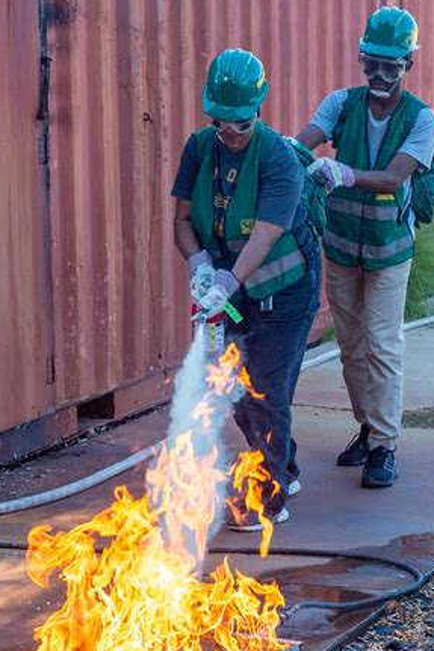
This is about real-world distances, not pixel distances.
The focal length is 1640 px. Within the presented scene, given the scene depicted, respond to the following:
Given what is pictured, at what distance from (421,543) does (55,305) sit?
90.9 inches

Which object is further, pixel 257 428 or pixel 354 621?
pixel 257 428

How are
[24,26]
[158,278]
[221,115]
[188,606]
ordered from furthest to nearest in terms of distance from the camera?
1. [158,278]
2. [24,26]
3. [221,115]
4. [188,606]

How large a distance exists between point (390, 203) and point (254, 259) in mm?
1194

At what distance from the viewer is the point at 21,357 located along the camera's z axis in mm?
7541

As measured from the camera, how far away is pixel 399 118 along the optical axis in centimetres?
694

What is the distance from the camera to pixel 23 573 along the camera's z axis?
6056 millimetres

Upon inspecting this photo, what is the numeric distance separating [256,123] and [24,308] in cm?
187

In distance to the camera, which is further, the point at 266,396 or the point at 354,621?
the point at 266,396

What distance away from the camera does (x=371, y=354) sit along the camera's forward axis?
722cm

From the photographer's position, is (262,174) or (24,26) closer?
(262,174)

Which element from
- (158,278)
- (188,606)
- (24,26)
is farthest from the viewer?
(158,278)

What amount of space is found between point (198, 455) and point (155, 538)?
2.72 feet

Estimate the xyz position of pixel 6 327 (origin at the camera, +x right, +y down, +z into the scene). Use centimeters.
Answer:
(-95, 1, 741)

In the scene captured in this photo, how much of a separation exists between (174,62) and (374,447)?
2730mm

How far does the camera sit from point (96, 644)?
464 centimetres

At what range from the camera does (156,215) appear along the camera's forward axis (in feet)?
28.7

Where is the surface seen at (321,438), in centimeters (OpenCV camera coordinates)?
(52, 57, 821)

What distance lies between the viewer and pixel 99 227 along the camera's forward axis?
323 inches

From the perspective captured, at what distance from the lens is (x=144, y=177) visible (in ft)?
28.3

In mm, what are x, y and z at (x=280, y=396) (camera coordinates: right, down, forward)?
(250, 280, 6443)

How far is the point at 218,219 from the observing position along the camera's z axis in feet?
20.6

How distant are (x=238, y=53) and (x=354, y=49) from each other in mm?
5499
